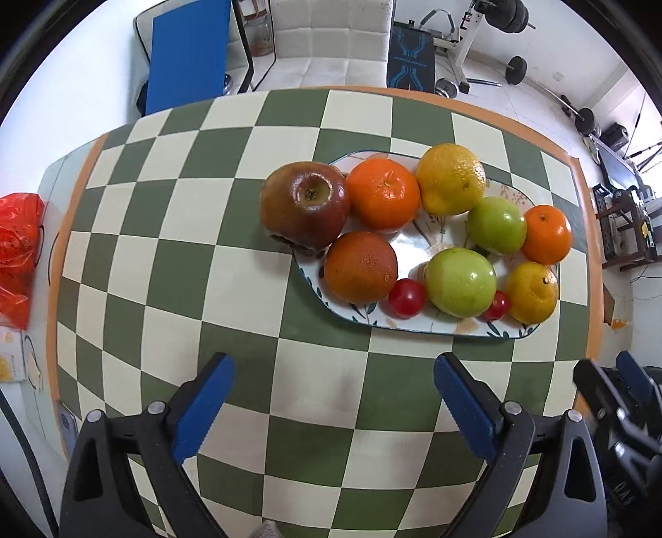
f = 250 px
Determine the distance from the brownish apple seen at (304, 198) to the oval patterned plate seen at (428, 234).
13.0 centimeters

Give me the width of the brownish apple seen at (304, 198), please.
6.0 centimeters

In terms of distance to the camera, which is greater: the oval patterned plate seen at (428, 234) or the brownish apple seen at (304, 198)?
the oval patterned plate

